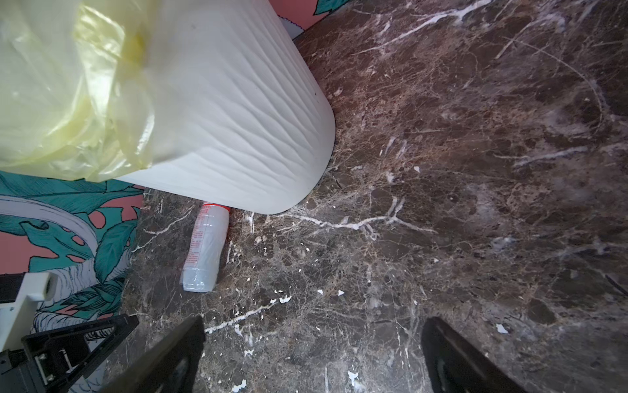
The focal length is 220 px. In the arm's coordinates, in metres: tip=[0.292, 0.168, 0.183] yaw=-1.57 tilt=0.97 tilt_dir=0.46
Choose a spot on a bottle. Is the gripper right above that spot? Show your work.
Bottle: at (205, 251)
Spot straight below the gripper: (401, 308)
Offset right in the picture: about -0.274 m
Offset up in the picture: about 0.068 m
Picture right, in the arm's axes = (cos(yaw), sin(yaw)) = (cos(-1.57), sin(-1.57)) = (0.001, -1.000)
Picture up, in the arm's axes = (-sin(yaw), cos(yaw)) = (1.000, 0.001)
Move = offset right * picture right + offset up * picture up = -0.274 * (0.001, -1.000) + 0.068 * (1.000, 0.001) = (0.068, 0.274) m
New position = tip + move = (0.292, 0.168) + (0.068, 0.274) = (0.360, 0.442) m
Length of the move = sqrt(0.068^2 + 0.274^2) = 0.282 m
Lined up (within 0.02 m)? 0.282 >= 0.02, so no
